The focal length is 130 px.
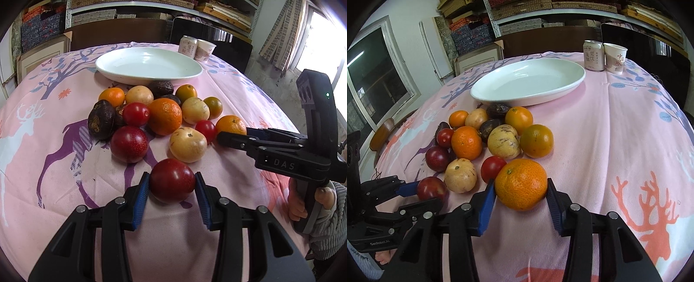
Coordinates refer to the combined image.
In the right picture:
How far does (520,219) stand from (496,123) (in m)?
0.128

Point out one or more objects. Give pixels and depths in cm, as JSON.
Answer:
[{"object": "cloth-covered table", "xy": [618, 130], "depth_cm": 14.7}, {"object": "empty white plate", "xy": [529, 84], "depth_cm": 28.3}, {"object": "drink can", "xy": [593, 55], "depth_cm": 26.3}, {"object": "paper cup", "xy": [615, 59], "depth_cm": 23.1}, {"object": "orange mandarin", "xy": [521, 184], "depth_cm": 9.8}]

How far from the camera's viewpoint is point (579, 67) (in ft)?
0.803

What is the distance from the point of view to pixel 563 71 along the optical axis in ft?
0.934

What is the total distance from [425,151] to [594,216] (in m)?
0.295

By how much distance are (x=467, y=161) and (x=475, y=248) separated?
0.096 meters

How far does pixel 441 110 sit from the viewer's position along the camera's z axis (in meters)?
0.340

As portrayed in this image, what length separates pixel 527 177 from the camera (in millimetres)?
100

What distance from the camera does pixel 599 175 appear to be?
11.9cm

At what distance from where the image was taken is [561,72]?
0.947ft

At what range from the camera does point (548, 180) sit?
4.36 inches

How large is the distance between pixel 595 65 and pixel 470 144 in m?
0.378

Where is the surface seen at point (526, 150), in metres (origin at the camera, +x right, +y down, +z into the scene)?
(0.005, 0.003, 0.145)

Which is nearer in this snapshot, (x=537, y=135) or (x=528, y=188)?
(x=528, y=188)

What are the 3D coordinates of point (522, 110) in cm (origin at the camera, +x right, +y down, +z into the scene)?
(0.1, -4.8, 16.9)

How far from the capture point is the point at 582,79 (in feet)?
0.636

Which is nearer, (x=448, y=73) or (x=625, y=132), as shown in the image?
(x=625, y=132)

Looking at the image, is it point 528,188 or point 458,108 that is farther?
point 458,108
